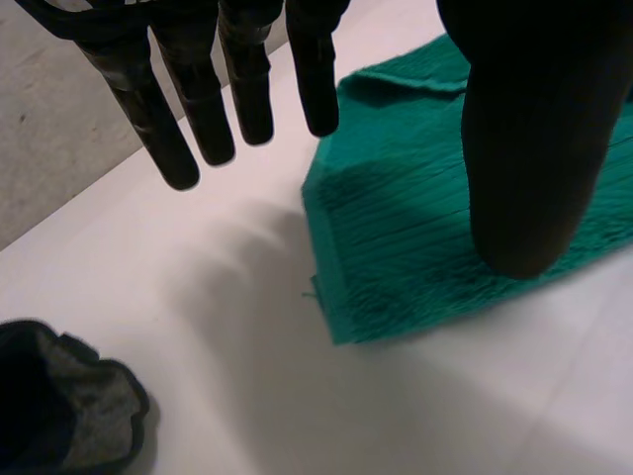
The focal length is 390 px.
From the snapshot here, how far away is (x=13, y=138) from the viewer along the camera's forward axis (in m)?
0.441

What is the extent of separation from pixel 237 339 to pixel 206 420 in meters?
0.049

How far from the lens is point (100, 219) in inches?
16.01

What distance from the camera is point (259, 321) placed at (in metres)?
0.252

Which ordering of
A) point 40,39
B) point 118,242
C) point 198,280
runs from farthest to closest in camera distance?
point 40,39 → point 118,242 → point 198,280

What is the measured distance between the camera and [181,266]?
0.309 m

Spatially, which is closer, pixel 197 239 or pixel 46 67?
pixel 197 239

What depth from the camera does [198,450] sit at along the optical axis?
0.215 meters

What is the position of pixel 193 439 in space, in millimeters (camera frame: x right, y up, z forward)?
(-71, -113, 219)

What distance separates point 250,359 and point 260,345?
10mm

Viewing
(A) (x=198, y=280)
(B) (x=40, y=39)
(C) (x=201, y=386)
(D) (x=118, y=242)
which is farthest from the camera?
(B) (x=40, y=39)

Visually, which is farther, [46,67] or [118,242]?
[46,67]

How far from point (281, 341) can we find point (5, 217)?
0.417m

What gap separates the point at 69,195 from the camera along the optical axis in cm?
48.7

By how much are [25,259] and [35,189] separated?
0.104 m

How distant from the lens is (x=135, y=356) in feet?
0.878

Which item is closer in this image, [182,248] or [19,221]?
[182,248]

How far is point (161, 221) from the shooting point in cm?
36.3

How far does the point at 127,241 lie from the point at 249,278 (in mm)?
158

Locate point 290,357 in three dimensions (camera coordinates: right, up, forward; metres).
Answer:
(-0.016, -0.069, 0.230)

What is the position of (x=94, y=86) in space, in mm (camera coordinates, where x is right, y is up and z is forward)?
(-276, 191, 476)

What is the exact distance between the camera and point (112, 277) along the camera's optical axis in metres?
0.333

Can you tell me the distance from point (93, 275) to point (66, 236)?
0.332ft
